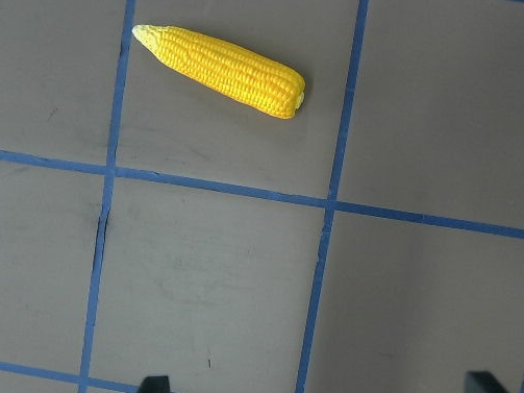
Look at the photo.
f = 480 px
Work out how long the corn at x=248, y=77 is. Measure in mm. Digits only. 184
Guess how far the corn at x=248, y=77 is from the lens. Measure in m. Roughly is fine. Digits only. 0.46
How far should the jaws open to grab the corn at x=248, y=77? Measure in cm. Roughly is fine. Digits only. 5
